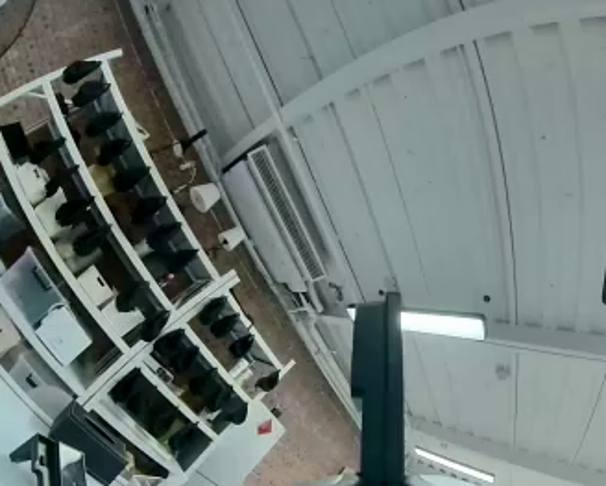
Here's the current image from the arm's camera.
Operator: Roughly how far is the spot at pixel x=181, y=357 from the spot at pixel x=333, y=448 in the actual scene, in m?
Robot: Approximately 3.227 m
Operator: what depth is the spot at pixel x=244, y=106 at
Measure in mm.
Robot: Approximately 2980 mm
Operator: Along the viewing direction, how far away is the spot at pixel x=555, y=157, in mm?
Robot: Approximately 1220 mm
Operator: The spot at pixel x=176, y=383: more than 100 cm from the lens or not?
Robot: Yes
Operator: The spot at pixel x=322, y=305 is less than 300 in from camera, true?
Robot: Yes
